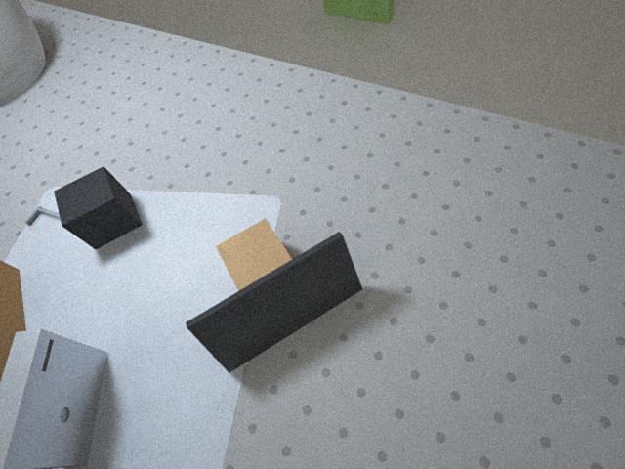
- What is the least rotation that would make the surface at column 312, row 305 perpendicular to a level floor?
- 22°
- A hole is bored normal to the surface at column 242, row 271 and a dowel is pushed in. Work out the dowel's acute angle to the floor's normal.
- 0°
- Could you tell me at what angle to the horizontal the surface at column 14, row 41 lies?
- 82°
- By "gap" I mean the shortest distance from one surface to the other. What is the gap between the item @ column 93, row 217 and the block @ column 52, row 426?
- 12.8 cm
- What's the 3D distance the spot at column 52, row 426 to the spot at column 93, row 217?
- 21.2 cm
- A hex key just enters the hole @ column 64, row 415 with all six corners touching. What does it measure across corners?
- 1.2 cm
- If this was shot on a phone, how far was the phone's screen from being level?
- 30°
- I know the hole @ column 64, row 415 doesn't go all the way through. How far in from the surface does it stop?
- 0.3 cm
